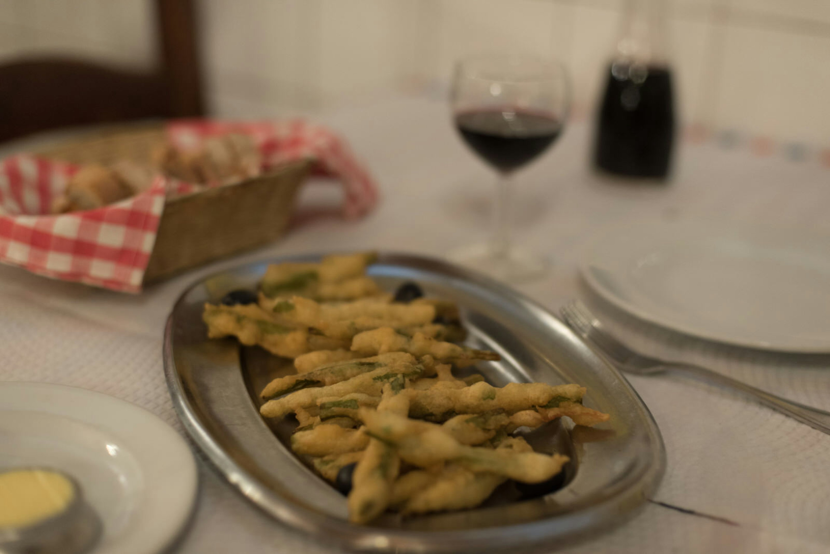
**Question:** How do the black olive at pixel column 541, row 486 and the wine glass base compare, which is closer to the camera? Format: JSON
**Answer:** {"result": "black olive"}

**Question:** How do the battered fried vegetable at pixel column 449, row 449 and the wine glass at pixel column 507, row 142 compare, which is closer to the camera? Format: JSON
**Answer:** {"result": "battered fried vegetable"}

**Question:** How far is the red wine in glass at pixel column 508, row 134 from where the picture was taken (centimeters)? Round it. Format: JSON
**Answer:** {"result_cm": 71}

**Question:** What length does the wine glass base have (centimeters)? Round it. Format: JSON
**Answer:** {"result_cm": 7}

